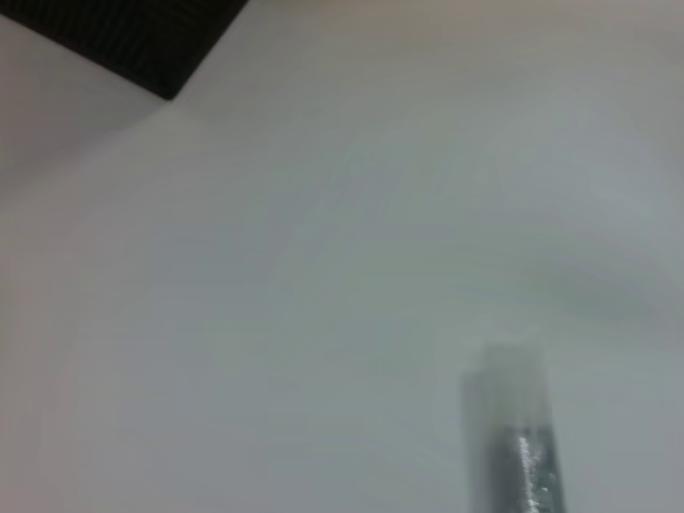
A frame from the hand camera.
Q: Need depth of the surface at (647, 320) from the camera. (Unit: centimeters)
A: The surface at (647, 320) sits about 22.1 centimeters away.
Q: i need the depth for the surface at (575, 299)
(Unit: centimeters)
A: Its depth is about 22.3 centimeters.
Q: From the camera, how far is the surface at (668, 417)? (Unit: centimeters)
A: Roughly 21.1 centimeters from the viewpoint.
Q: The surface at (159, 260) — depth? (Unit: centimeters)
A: 22.8 centimeters.
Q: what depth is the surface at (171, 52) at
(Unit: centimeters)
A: The depth is 23.6 centimeters.
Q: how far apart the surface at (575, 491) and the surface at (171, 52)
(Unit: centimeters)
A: That's roughly 14.7 centimeters.
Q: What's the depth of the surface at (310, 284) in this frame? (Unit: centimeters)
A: Roughly 22.6 centimeters.
